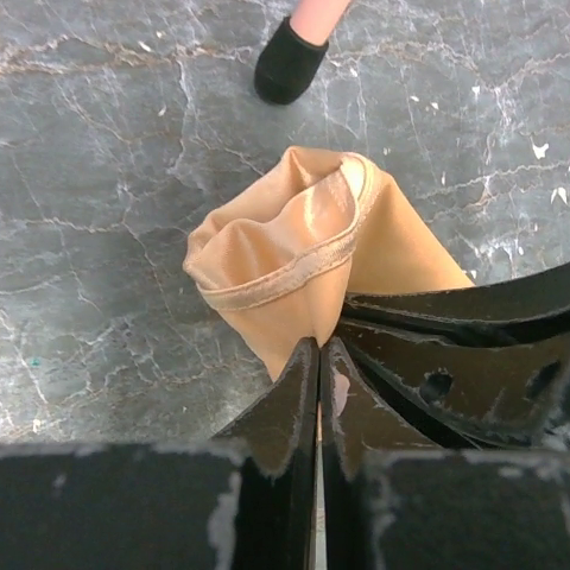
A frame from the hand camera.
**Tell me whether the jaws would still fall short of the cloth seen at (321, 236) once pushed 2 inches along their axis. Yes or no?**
No.

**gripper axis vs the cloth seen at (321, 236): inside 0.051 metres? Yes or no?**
Yes.

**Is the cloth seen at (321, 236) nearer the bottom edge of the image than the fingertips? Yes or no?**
No.

